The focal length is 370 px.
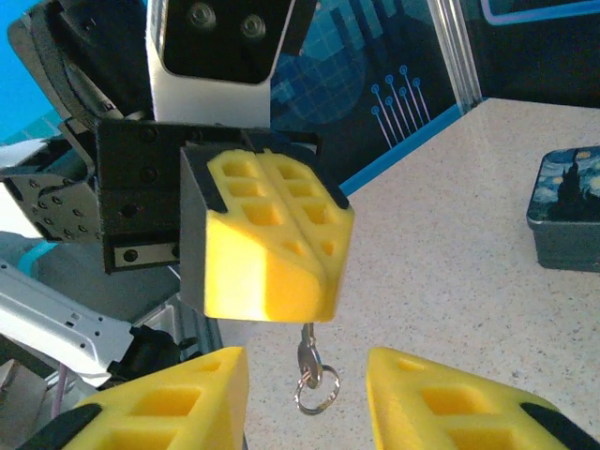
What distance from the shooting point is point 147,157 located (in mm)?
133

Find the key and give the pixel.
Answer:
(307,354)

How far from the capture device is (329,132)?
30.13 inches

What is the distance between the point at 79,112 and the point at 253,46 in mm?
113

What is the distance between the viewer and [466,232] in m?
0.515

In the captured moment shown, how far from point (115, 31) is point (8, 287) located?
320 millimetres

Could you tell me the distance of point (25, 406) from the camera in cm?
67.1

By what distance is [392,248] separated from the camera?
0.564 meters

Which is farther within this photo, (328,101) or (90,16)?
(328,101)

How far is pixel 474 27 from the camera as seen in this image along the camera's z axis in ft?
2.367

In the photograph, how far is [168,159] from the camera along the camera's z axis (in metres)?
0.138

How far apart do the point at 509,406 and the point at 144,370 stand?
0.431m

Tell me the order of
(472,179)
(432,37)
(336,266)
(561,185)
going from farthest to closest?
(432,37), (472,179), (561,185), (336,266)

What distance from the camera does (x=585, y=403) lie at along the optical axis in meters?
0.306

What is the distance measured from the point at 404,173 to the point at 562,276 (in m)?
0.357

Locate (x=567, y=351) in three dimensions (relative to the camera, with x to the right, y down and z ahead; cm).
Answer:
(25.1, 11.5, 34.1)

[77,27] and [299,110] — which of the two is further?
[299,110]

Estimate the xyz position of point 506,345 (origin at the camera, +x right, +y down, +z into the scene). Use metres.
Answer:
(0.210, 0.119, 0.372)
